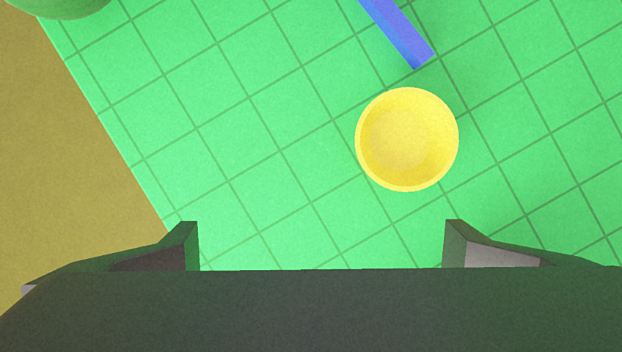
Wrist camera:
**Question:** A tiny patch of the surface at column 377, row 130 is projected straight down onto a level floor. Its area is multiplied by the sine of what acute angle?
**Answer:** 90 deg.

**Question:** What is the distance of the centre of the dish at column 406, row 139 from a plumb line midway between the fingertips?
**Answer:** 61mm.

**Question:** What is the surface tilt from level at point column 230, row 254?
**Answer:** 0 deg.

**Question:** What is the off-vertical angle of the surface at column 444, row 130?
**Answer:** 25 deg.

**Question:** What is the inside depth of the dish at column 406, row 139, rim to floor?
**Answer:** 16mm.

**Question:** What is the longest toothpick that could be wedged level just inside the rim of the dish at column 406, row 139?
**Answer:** 51mm.

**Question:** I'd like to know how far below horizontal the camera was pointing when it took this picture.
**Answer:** 86 deg.

